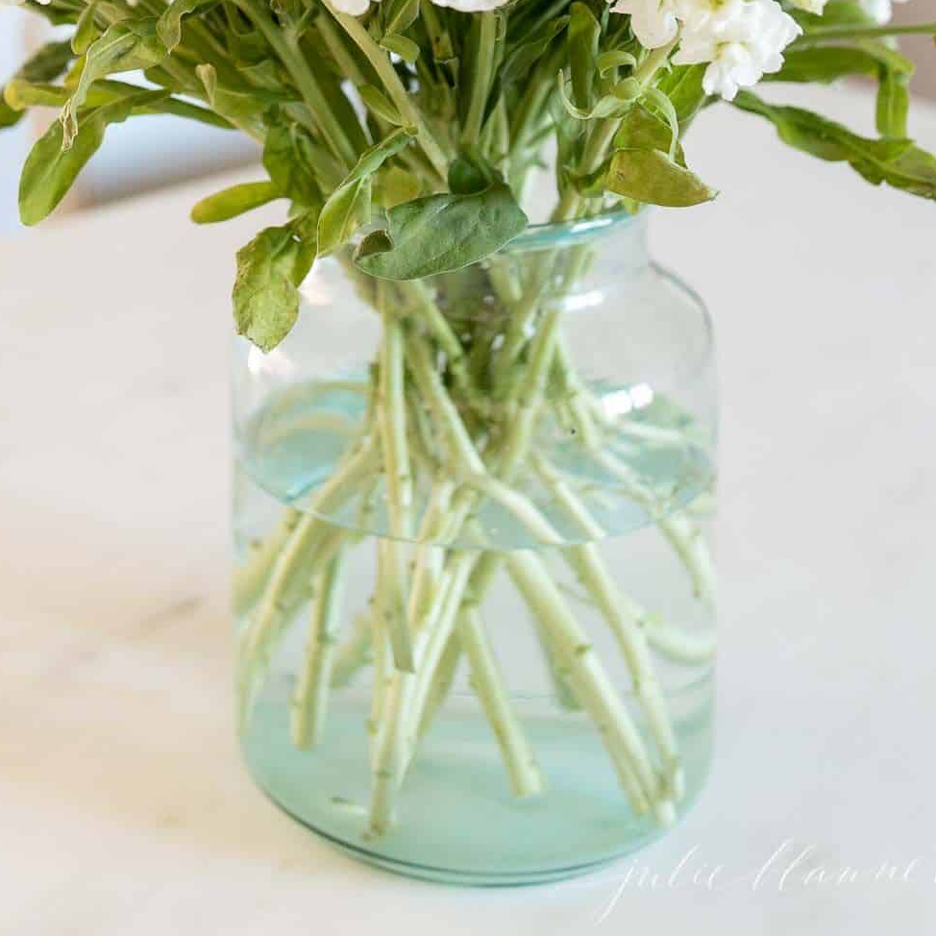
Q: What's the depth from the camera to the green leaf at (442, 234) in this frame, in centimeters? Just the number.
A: 82.3
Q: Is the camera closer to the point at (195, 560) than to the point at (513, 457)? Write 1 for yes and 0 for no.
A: 0
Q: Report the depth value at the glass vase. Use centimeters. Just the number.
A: 90.4
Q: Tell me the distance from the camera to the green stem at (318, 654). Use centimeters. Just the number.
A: 93.2
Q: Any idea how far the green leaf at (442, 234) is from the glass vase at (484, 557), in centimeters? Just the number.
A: 13.3
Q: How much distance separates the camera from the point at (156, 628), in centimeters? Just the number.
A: 104.2
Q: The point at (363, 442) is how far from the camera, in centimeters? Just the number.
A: 92.6
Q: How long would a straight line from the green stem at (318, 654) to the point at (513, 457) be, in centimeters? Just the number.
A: 9.4
